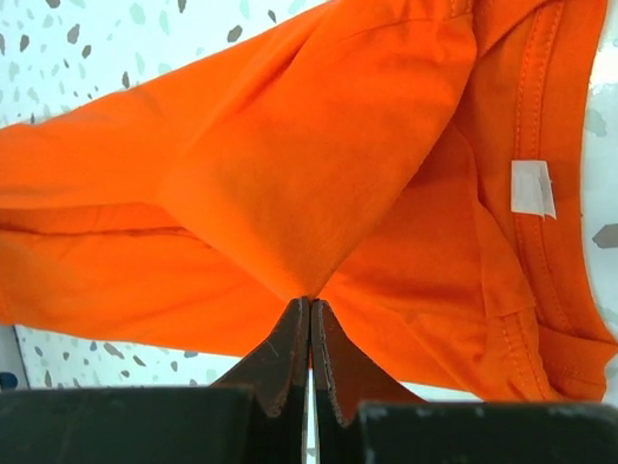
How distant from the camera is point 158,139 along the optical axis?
0.351 meters

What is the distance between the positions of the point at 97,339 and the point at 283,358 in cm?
41.9

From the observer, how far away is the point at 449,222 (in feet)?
0.824

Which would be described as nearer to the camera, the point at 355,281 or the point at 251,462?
the point at 251,462

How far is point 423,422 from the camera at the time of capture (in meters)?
0.032

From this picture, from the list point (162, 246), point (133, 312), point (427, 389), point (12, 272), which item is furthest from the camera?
point (12, 272)

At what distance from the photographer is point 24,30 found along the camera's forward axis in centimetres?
42.8

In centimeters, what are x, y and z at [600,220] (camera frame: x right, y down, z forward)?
(13.9, -0.6, 21.8)

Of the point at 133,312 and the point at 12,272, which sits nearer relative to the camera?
the point at 133,312

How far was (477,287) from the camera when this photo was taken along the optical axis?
248mm

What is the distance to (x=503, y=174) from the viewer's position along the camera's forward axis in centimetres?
23.2

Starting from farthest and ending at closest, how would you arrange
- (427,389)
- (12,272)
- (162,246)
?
(12,272)
(162,246)
(427,389)

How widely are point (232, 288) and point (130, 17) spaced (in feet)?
0.715

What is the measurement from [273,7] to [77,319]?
1.148ft

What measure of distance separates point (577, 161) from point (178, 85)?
255mm

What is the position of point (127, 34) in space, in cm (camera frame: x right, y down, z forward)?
(-13.8, -15.0, 36.0)

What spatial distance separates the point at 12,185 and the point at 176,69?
23.7 cm

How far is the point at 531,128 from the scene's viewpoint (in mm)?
222

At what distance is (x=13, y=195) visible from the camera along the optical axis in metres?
0.451

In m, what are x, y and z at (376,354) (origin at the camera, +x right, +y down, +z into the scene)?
(0.043, 0.078, 0.292)

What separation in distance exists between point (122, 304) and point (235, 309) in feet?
0.431

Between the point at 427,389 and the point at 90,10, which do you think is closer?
the point at 427,389

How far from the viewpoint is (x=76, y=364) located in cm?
50.7
